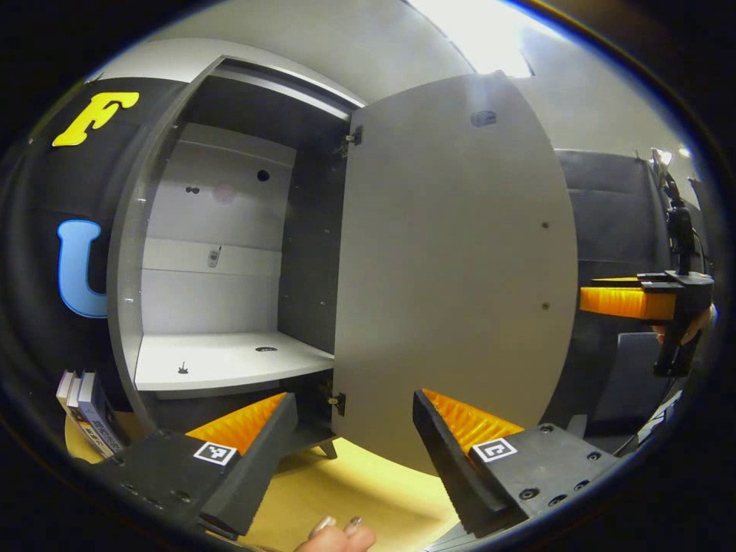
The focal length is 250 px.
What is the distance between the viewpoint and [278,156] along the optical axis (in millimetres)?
601

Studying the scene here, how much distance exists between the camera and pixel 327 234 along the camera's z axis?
18.65 inches

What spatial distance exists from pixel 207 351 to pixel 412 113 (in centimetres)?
60.7

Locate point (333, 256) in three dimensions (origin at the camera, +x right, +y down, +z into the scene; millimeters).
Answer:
(-65, -42, 454)

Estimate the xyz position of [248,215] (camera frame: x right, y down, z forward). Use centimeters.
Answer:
(-30.2, -17.8, 55.2)

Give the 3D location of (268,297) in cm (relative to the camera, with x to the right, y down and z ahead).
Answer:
(-25.5, 6.2, 59.4)

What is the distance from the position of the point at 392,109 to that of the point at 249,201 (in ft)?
1.40

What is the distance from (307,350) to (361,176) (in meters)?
0.39

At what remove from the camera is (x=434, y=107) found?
0.984 ft

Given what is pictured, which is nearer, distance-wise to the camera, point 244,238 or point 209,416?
point 209,416

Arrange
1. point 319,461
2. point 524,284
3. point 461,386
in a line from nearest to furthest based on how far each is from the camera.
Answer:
point 524,284 < point 461,386 < point 319,461

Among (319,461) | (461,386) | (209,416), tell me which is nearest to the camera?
(461,386)

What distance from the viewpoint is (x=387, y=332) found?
0.35 meters

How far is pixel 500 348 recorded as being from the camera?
0.24 meters

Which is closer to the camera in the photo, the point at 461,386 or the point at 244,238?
the point at 461,386

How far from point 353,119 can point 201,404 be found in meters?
0.81

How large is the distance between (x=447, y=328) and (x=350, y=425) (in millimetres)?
294

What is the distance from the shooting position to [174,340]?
0.38m

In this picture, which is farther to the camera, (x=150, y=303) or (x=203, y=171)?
(x=203, y=171)

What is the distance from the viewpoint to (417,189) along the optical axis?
0.33 m

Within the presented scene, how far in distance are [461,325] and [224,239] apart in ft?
1.77

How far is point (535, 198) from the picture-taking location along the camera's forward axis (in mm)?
215

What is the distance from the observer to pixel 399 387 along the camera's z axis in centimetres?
32.6
